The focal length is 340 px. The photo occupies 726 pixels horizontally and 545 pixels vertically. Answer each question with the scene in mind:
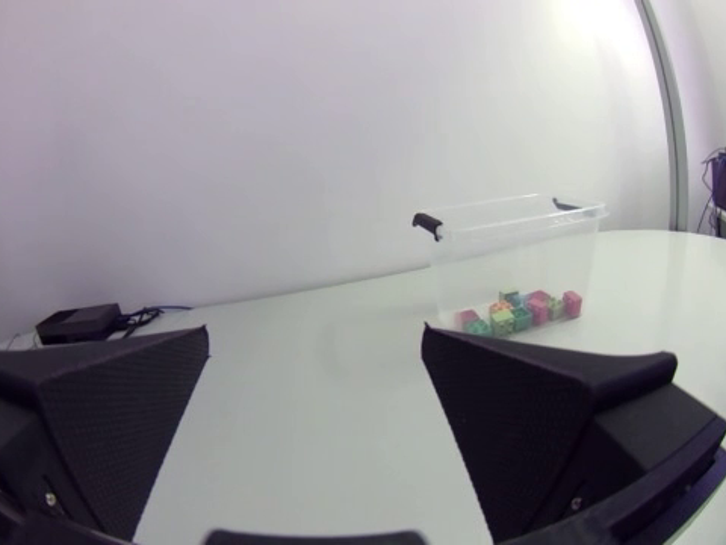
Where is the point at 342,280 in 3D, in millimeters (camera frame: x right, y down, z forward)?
(-49, 20, 835)

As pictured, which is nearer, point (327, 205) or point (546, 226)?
point (546, 226)

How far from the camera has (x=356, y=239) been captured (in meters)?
0.81

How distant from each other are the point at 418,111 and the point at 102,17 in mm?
881

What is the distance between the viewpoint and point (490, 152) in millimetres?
800

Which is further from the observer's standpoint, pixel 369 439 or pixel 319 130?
pixel 319 130

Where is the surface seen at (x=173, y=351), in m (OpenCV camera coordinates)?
(-0.048, 0.021, 0.077)

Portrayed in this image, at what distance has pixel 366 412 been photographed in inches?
14.96

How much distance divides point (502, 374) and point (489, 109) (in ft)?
2.86

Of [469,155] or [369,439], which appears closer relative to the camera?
[369,439]

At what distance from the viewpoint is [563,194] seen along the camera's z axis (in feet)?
2.88

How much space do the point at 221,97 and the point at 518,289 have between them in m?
0.70

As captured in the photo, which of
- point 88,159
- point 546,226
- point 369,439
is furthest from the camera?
point 88,159

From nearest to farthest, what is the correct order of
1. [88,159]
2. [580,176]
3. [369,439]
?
1. [369,439]
2. [88,159]
3. [580,176]

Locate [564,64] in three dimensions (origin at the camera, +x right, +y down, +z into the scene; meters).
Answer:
(0.639, -0.596, 0.762)

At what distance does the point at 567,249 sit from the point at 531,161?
529 millimetres

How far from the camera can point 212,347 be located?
0.57m

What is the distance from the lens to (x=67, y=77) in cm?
53.7

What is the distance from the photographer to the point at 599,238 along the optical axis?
0.82 meters

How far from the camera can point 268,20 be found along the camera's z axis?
613 millimetres

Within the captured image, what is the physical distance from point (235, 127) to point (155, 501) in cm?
72.0

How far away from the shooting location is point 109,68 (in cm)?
56.5

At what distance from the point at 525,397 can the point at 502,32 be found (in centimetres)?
99.3
